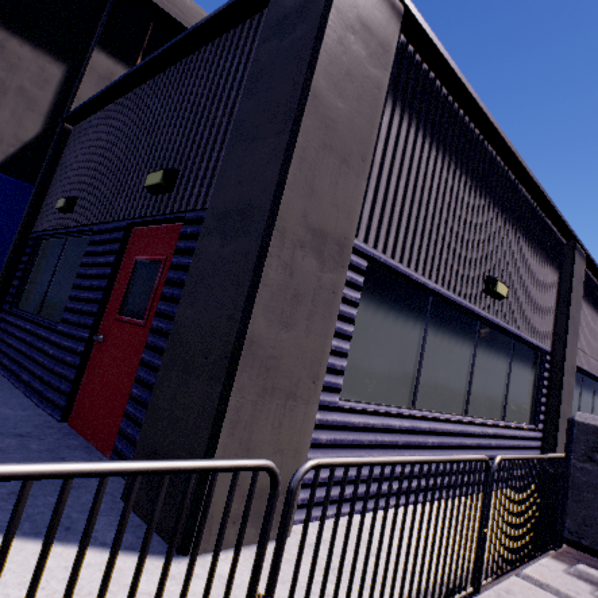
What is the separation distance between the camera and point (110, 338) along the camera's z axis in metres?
5.33

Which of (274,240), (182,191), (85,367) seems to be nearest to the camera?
(274,240)

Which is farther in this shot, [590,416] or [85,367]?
[85,367]

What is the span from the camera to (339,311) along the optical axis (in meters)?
4.07

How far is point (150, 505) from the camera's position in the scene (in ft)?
10.8

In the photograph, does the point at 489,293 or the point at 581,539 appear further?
the point at 489,293

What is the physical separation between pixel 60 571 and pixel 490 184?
6418 millimetres

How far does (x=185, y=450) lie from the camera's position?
3.17 m

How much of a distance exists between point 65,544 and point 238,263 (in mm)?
2025

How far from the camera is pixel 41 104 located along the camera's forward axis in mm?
9211

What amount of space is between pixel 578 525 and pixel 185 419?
3.03 meters

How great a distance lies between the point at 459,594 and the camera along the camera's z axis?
110 inches

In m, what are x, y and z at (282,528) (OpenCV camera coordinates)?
(-0.05, 0.85, 1.71)

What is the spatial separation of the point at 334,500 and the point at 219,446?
171 centimetres

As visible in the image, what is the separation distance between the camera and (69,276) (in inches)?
281

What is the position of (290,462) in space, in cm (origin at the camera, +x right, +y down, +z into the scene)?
(-5, 125, 350)

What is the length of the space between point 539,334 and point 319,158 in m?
6.66

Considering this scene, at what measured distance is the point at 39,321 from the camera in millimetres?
7067

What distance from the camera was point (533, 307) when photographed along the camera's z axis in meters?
7.78

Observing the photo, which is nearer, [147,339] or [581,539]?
[581,539]

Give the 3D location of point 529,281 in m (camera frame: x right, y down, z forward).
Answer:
(4.22, -0.34, 7.58)

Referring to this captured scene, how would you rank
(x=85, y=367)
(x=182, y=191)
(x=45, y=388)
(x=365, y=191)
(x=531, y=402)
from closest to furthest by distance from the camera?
(x=365, y=191) < (x=182, y=191) < (x=85, y=367) < (x=45, y=388) < (x=531, y=402)

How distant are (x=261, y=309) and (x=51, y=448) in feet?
9.35
